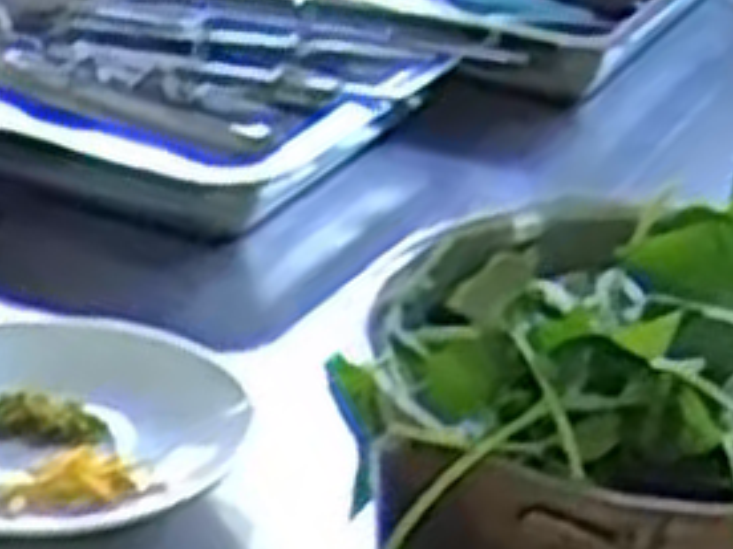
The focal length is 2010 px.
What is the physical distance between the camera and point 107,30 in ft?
3.439

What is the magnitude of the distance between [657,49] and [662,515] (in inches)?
26.82

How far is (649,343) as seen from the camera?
0.572 m

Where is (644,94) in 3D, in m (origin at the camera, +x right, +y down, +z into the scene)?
(0.162, -0.105, 1.169)

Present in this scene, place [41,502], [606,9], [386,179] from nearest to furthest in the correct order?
[41,502], [386,179], [606,9]

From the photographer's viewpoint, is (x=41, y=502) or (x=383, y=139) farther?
(x=383, y=139)

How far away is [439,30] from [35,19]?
206mm

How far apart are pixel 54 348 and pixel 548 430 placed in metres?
0.293

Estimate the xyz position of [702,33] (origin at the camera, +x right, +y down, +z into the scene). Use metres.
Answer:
(0.210, -0.151, 1.250)

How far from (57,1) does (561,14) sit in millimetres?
282

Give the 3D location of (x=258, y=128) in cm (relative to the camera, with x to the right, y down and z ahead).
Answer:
(-5.3, -7.2, 100.8)

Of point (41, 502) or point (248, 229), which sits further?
point (248, 229)

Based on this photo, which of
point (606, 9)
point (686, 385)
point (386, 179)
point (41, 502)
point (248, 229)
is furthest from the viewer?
point (606, 9)

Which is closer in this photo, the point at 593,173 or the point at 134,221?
the point at 134,221

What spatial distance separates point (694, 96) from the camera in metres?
1.199

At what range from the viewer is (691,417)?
57.0 centimetres

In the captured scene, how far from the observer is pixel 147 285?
97.6cm

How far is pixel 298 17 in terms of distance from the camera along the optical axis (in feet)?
3.472

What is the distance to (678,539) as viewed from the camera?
0.554 metres

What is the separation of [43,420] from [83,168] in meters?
0.220

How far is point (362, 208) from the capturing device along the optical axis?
1.032 m

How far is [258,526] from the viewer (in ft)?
2.484

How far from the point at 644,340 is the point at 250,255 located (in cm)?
40.2
